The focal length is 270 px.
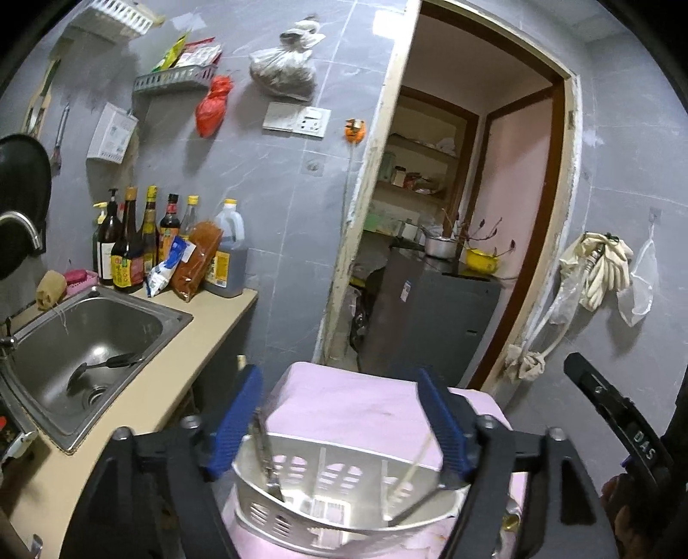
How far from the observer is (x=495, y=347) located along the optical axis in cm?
95.0

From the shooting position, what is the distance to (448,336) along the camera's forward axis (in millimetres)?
1258

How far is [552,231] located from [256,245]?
1.015 meters

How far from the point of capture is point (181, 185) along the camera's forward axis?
638 mm

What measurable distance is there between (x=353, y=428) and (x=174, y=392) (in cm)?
27.9

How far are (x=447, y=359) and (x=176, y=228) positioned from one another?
1.351 m

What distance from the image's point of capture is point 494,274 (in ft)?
4.246

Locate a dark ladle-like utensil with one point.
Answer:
[110, 363]

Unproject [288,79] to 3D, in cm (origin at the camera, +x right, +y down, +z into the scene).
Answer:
(-12.7, -54.3, 47.4)

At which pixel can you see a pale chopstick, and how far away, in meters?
(415, 464), 0.197 meters

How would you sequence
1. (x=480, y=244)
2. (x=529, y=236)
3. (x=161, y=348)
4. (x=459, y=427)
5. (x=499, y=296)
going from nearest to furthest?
(x=459, y=427) < (x=161, y=348) < (x=529, y=236) < (x=499, y=296) < (x=480, y=244)

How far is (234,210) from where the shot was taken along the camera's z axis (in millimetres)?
617

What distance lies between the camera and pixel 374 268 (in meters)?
2.028

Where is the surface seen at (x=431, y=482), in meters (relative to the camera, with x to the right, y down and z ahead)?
(0.082, 0.163, 0.186)

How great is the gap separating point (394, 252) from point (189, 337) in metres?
1.272

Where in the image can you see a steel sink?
[86,344]

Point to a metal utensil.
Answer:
[264, 456]

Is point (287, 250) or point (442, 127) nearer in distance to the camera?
point (287, 250)

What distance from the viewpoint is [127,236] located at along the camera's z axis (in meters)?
0.487

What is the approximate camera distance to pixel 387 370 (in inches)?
52.25

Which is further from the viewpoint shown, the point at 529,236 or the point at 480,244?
the point at 480,244

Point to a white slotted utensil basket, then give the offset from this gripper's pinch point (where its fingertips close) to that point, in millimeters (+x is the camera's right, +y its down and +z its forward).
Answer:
[344, 494], offset (5, 176, 100)
